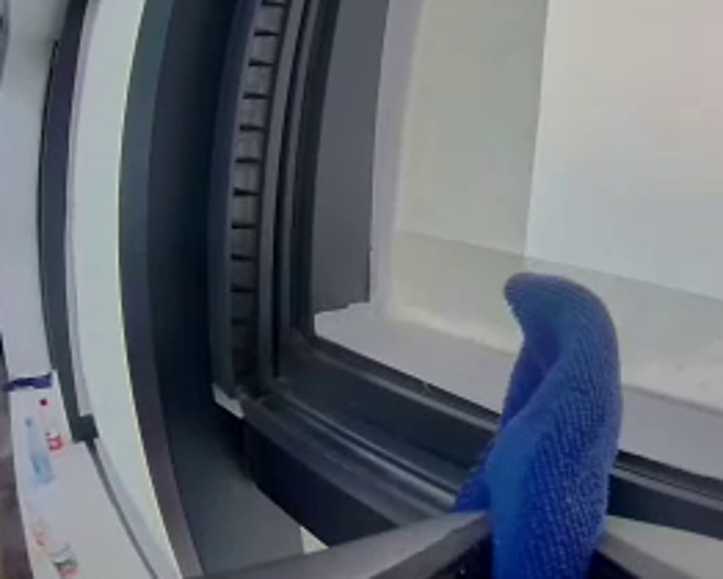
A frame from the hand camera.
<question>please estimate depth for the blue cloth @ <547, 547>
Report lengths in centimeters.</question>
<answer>7 centimetres</answer>
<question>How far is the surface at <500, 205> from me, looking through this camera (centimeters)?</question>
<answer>18 centimetres</answer>
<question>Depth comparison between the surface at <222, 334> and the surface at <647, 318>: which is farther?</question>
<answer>the surface at <222, 334></answer>
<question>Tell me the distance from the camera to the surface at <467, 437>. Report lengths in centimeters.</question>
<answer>13 centimetres</answer>
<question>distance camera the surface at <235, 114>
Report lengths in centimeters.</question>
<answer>19 centimetres</answer>
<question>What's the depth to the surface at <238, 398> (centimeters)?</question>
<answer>21 centimetres</answer>
